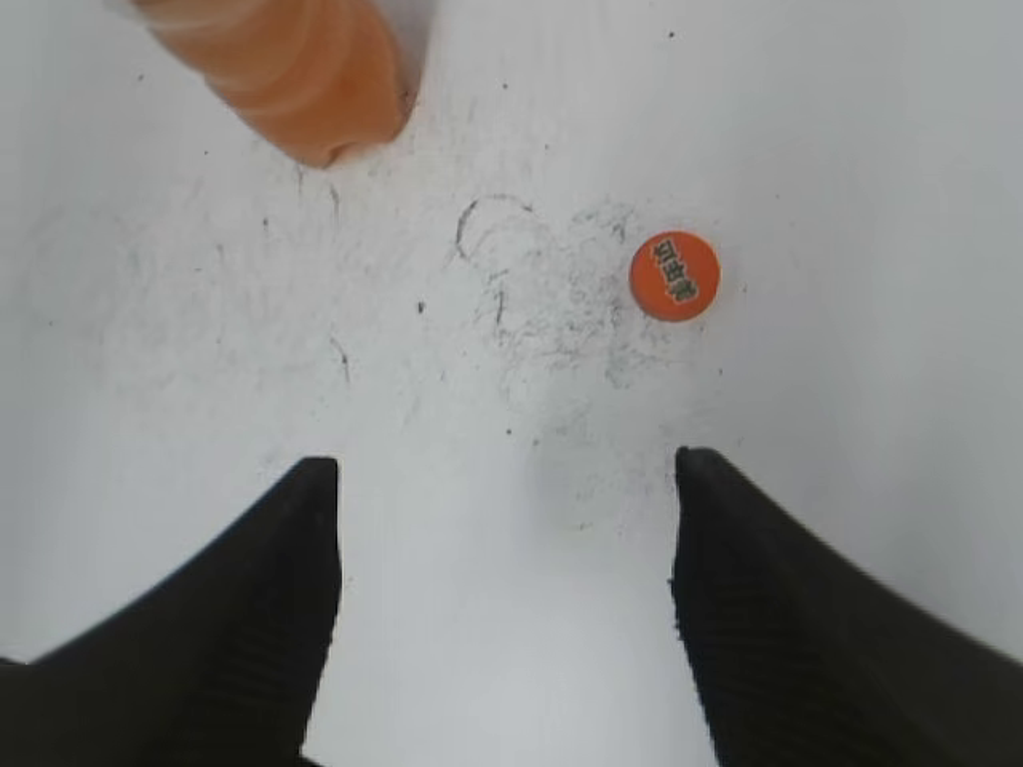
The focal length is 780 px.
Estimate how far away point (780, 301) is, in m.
0.257
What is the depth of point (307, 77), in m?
0.213
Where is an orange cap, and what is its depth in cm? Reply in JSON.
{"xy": [676, 270], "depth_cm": 25.2}
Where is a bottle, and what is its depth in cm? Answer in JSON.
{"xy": [307, 71], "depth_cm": 21.1}
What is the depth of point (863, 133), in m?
0.259
